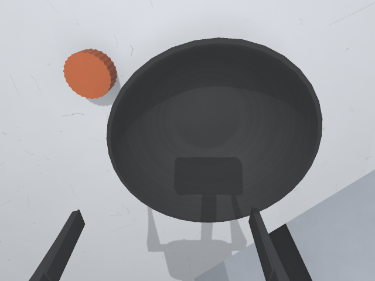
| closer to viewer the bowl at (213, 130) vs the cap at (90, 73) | The cap. |
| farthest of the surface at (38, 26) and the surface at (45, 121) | The surface at (45, 121). |
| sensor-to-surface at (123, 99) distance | 0.160m. |
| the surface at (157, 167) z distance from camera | 0.224m. |
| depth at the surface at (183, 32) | 0.184m. |
